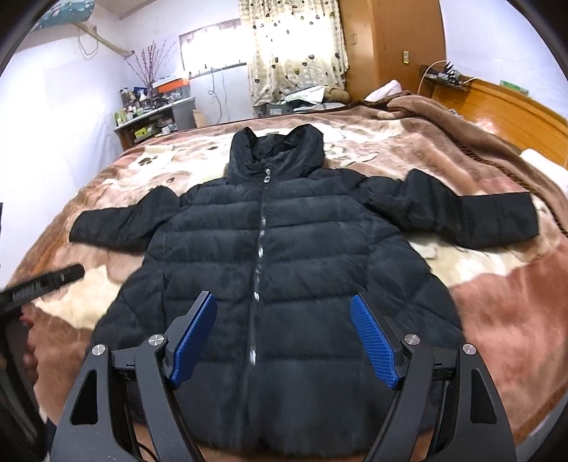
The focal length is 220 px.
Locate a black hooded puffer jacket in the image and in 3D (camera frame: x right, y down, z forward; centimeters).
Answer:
(263, 256), at (-3.0, 2.8, 34.0)

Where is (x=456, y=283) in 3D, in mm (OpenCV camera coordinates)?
(277, 71, 262)

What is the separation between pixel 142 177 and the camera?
73.9cm

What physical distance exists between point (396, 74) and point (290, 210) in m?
1.259

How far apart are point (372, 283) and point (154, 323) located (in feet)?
0.992

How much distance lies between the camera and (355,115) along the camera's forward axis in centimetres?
105.1

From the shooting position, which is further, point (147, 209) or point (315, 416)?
point (147, 209)

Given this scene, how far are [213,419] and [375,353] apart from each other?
0.603 ft

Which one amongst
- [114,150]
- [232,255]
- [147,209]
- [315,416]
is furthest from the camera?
[114,150]

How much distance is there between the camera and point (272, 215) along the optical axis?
409 mm

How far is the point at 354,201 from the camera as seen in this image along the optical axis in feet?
1.326

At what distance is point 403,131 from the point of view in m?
0.692

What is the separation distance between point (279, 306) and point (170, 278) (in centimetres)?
17.7

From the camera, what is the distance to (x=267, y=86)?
5.193 ft

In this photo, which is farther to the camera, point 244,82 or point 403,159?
point 244,82

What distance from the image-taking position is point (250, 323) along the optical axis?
247mm

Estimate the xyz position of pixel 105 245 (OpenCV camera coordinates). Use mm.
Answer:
(-461, 17, 431)

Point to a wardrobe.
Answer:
(391, 46)

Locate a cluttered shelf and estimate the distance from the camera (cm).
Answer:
(153,110), 142.1 cm

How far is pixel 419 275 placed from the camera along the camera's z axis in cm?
25.1

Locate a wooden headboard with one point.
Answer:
(504,107)
